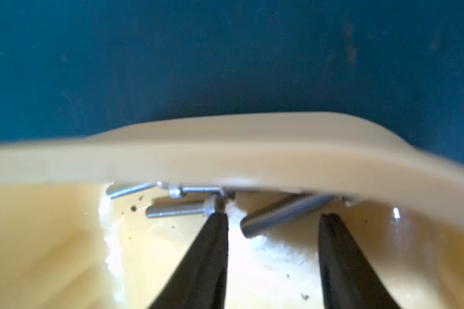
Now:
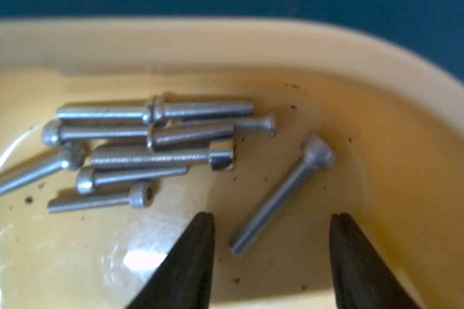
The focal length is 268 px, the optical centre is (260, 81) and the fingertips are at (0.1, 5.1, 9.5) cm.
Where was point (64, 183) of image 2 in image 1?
[157, 194]
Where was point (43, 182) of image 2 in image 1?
[142, 194]
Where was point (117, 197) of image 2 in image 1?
[195, 207]
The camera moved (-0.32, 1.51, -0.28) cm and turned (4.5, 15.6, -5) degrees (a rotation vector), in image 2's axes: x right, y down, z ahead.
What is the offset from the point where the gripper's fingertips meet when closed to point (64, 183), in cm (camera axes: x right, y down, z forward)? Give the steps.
In image 1: (157, 194)
Lens distortion: small
Corrected for the turn = (157, 194) rotated by (-4.5, -15.6, 5) degrees = (40, 227)
Parallax in y = 227 - 183 = 44 px
Pixels from centre = 227 - 81 = 146 px
Depth = (focal length · move down - pixels from centre · move ahead) / parallax = (268 · 1.51 - 146 · (-0.28)) / 44 = (404.68 - (-40.88)) / 44 = 445.56 / 44 = 10.1 cm
Right of the camera ≈ -7.4 cm
Down from the camera ≈ 3.6 cm
From the fingertips = (right, down, depth) - fingertips = (-7.4, 3.6, 10.1) - (0.1, 5.1, 9.5) = (-7.5, -1.5, 0.6) cm
Would the fingertips close on that exact spot? no
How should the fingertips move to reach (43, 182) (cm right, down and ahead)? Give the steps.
In image 1: (142, 194)
Lens distortion: small
Corrected for the turn = (142, 194) rotated by (-4.5, -15.6, 5) degrees = (19, 228)
Parallax in y = 228 - 182 = 46 px
Pixels from centre = 228 - 81 = 147 px
Depth = (focal length · move down - pixels from centre · move ahead) / parallax = (268 · 1.51 - 147 · (-0.28)) / 46 = (404.68 - (-41.16)) / 46 = 445.84 / 46 = 9.7 cm
Right of the camera ≈ -7.9 cm
Down from the camera ≈ 3.4 cm
From the fingertips = (right, down, depth) - fingertips = (-7.9, 3.4, 9.7) - (0.1, 5.1, 9.5) = (-8.0, -1.7, 0.2) cm
Would the fingertips close on that exact spot? no
